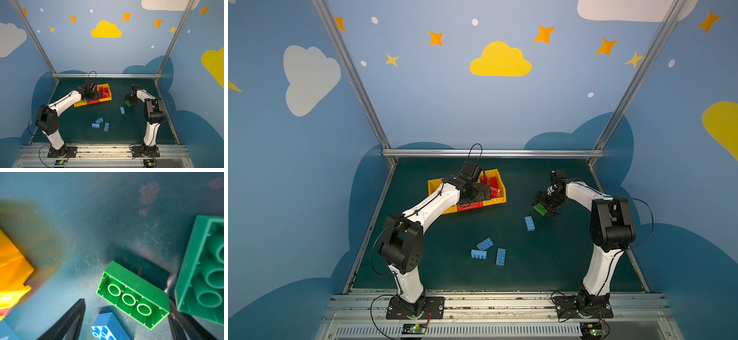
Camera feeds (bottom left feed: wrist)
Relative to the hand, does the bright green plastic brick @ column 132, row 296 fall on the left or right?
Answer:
right
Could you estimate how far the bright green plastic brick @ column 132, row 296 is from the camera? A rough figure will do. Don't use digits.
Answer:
nine centimetres
